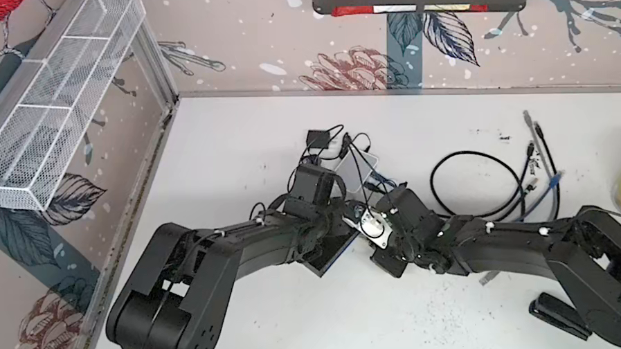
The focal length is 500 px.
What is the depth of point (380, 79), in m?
1.280
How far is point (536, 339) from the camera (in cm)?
86.0
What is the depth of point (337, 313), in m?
0.897
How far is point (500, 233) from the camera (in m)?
0.634
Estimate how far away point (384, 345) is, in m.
0.858
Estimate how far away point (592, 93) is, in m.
1.268
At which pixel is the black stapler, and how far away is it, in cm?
(554, 311), 85.6 cm
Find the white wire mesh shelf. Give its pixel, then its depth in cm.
(46, 122), 77.1 cm
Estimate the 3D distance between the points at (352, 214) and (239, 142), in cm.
44.4
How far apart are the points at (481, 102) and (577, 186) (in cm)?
32.7
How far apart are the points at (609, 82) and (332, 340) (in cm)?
93.4
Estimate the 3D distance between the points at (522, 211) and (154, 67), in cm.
90.4
